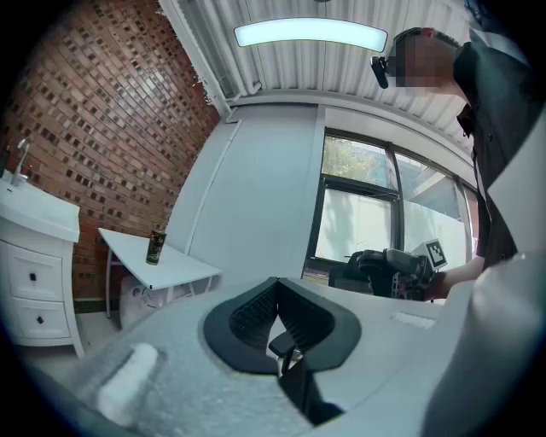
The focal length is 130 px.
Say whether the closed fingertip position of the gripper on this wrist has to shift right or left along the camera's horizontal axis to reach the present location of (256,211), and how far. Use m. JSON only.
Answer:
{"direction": "left", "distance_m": 0.157}

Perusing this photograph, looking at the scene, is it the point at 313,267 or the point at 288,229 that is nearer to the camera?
the point at 288,229

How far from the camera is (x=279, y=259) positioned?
33.86 inches

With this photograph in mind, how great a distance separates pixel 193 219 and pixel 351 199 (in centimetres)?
156.6

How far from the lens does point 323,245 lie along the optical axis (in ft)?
3.741

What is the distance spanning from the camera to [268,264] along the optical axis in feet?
2.833

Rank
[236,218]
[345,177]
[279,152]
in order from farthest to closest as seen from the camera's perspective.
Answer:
1. [345,177]
2. [279,152]
3. [236,218]

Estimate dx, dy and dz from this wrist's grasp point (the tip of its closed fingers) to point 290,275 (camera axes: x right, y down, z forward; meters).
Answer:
(0.090, 0.339, 0.677)

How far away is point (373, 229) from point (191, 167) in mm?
2059

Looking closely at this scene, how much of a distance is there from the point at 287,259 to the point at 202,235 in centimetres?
73.6

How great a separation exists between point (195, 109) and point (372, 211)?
2.204 metres

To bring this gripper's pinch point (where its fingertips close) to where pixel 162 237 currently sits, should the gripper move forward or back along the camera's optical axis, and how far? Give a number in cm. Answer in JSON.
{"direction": "forward", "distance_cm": 41.9}

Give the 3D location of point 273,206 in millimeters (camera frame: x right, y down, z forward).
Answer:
(-15, -62, 980)

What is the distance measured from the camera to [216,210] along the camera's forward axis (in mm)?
1056

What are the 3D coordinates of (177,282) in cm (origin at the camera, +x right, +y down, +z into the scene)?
(-45.4, 31.0, 46.8)

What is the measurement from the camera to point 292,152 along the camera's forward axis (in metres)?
1.104

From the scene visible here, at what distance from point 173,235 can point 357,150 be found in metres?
2.321

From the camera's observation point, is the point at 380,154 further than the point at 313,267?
Yes

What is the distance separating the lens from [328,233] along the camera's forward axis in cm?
116.7

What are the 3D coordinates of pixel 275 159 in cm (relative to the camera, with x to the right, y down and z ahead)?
(-0.3, -50.7, 111.1)

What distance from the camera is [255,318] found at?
0.072 meters

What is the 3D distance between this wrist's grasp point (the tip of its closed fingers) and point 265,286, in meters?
0.025

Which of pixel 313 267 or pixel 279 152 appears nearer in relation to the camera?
pixel 313 267

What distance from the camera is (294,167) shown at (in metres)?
1.051

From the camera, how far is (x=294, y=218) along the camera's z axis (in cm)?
92.5

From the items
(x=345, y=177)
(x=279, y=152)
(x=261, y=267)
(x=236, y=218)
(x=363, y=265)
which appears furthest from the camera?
(x=345, y=177)

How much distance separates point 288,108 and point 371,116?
1036 millimetres
